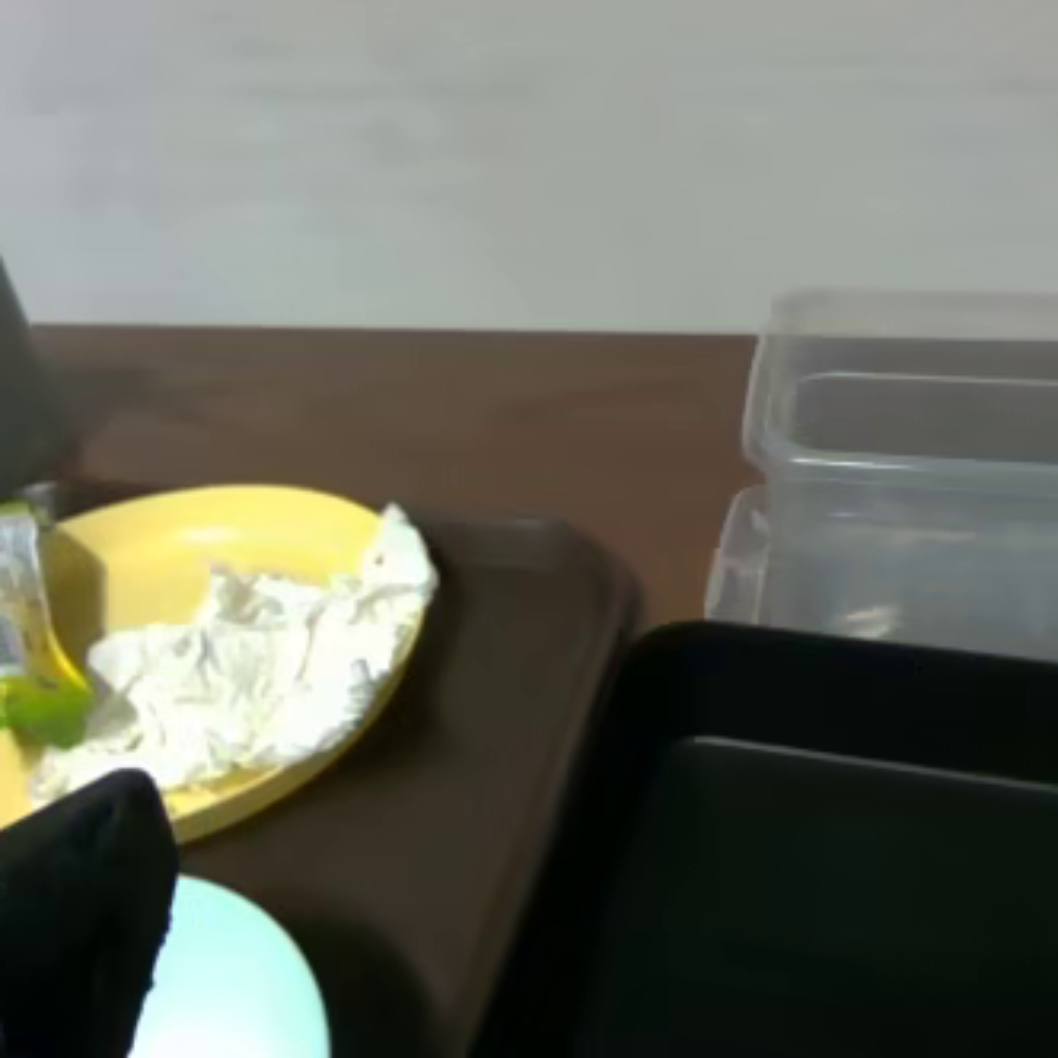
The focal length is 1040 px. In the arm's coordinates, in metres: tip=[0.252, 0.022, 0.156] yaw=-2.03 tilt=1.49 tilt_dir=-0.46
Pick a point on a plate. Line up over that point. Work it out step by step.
Plate: pixel (135, 552)
Where the gripper would land: below the picture
Error right in the picture ~ -0.217 m
Error up in the picture ~ 0.277 m
Picture right, in the arm's axes = (cos(yaw), sin(yaw)) = (cos(-2.03), sin(-2.03)) = (-0.443, -0.896)
Picture up, in the arm's axes = (-sin(yaw), cos(yaw)) = (0.896, -0.443)
Move = error right * picture right + error up * picture up = -0.217 * (-0.443, -0.896) + 0.277 * (0.896, -0.443) = (0.344, 0.072) m
New position = tip + move = (0.252, 0.022) + (0.344, 0.072) = (0.596, 0.094) m
Distance to move = sqrt(0.344**2 + 0.072**2) = 0.351 m
Lined up before moving (within 0.02 m)? 0.351 >= 0.02, so no
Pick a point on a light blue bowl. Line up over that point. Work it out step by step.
Light blue bowl: pixel (234, 999)
Where the gripper would land: below the picture
Error right in the picture ~ -0.102 m
Error up in the picture ~ 0.078 m
Picture right, in the arm's axes = (cos(yaw), sin(yaw)) = (cos(-2.03), sin(-2.03)) = (-0.443, -0.896)
Picture up, in the arm's axes = (-sin(yaw), cos(yaw)) = (0.896, -0.443)
Move = error right * picture right + error up * picture up = -0.102 * (-0.443, -0.896) + 0.078 * (0.896, -0.443) = (0.115, 0.057) m
New position = tip + move = (0.252, 0.022) + (0.115, 0.057) = (0.367, 0.079) m
Distance to move = sqrt(0.115**2 + 0.057**2) = 0.128 m
Lined up before moving (within 0.02 m)? 0.128 >= 0.02, so no
